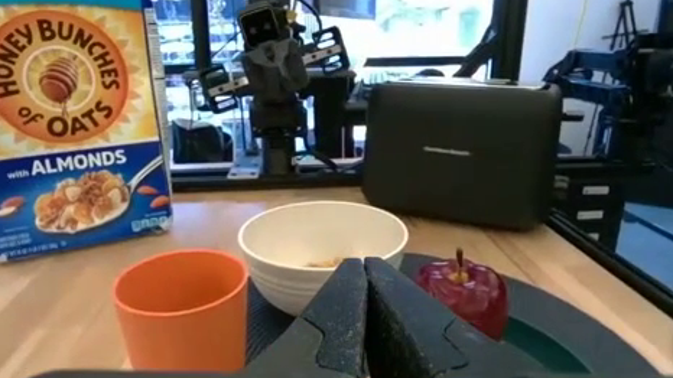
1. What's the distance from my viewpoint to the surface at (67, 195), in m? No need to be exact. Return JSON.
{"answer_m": 0.54}
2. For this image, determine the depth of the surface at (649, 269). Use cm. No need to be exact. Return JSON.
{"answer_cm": 231}
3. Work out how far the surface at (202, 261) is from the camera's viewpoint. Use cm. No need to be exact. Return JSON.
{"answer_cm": 31}
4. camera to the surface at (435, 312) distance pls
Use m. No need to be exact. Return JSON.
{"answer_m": 0.08}
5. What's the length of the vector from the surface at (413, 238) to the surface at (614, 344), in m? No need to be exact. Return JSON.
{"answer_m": 0.25}
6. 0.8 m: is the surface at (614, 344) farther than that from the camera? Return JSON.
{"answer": false}
